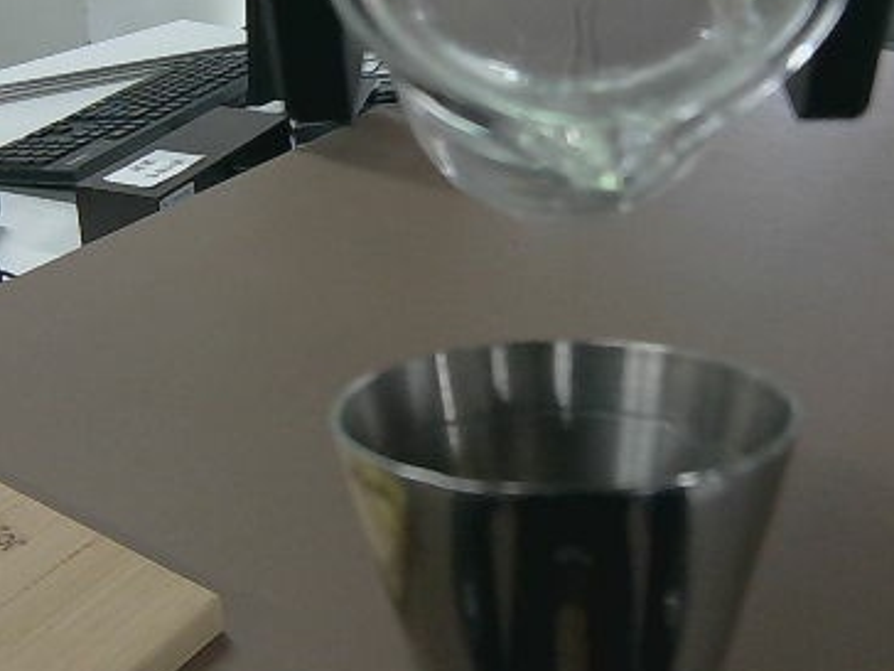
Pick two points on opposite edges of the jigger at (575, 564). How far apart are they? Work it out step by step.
True size ≈ 3.6 cm
Edge pixels: (379, 564), (752, 564)
Size in the image = 752 - 379 = 373 px
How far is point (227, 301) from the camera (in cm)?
67.1
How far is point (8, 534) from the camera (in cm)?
45.0
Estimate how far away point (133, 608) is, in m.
0.414
